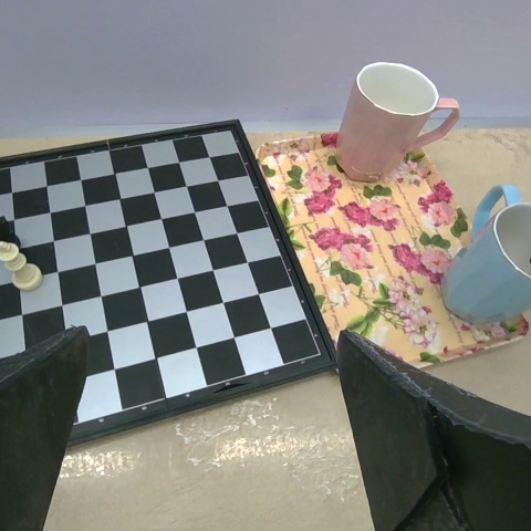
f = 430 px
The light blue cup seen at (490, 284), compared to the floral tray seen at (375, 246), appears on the right side in the image.
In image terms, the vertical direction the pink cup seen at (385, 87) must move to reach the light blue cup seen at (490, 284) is down.
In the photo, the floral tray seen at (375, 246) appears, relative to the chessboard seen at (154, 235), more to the right.
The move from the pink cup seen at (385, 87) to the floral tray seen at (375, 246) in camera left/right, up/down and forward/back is 0.8 centimetres to the left, 16.9 centimetres down and 1.1 centimetres forward.
